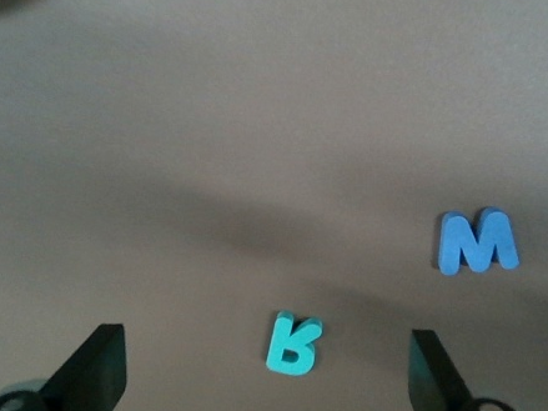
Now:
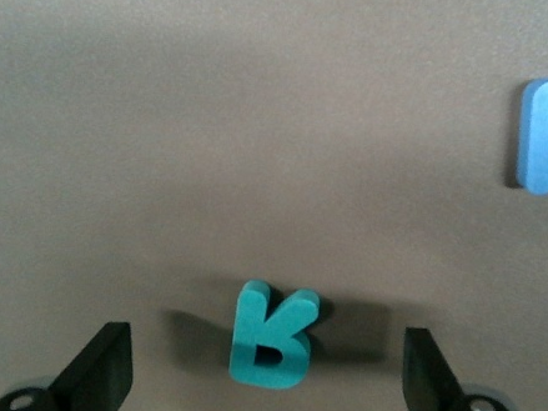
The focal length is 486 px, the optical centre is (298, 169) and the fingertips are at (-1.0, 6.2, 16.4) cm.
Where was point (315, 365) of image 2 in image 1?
[318, 361]
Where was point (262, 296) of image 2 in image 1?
[289, 321]
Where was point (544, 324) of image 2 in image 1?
[456, 343]
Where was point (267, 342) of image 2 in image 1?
[290, 348]
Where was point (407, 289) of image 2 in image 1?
[373, 321]
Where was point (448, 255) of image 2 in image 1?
[398, 303]
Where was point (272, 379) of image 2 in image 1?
[292, 369]
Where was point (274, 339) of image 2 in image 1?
[295, 346]
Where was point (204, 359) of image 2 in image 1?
[250, 355]
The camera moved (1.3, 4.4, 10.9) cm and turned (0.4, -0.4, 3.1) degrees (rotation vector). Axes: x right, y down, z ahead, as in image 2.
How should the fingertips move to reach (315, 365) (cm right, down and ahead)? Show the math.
Same point in image 1: (318, 361)
Lens distortion: small
With the camera's turn undone = (318, 361) rotated by (-0.4, 0.4, -3.1) degrees = (332, 364)
Parallax in x = 332 - 315 = 17 px
Pixels from centre = 332 - 298 = 34 px
Depth = (focal length * move right - pixels from centre * move ahead) / parallax = (486 * 1.3 - 34 * 10.9) / 17 = (631.8 - 370.6) / 17 = 261.2 / 17 = 15.4 cm
Right of the camera = (x - centre x) * depth / focal length = (315 - 298) * 15.4 / 486 = 0.5 cm
Down from the camera = (y - centre y) * depth / focal length = (365 - 169) * 15.4 / 486 = 6.2 cm
Offset = (right, down, depth) - fingertips = (0.5, 6.2, 15.4) - (-1.0, 6.2, 16.4) = (1.5, 0.0, -1.0) cm
Between the fingers? yes
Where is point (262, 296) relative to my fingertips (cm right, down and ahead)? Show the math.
Same point in image 1: (289, 321)
Lens distortion: small
With the camera's turn undone = (289, 321) rotated by (-0.4, 0.4, -3.1) degrees = (301, 325)
Parallax in x = 301 - 262 = 39 px
Pixels from centre = 301 - 298 = 3 px
Depth = (focal length * move right - pixels from centre * move ahead) / parallax = (486 * 1.3 - 3 * 10.9) / 39 = (631.8 - 32.7) / 39 = 599.1 / 39 = 15.4 cm
Right of the camera = (x - centre x) * depth / focal length = (262 - 298) * 15.4 / 486 = -1.1 cm
Down from the camera = (y - centre y) * depth / focal length = (296 - 169) * 15.4 / 486 = 4.0 cm
Offset = (right, down, depth) - fingertips = (-1.1, 4.0, 15.4) - (-1.0, 6.2, 16.4) = (-0.1, -2.2, -1.0) cm
Between the fingers? no
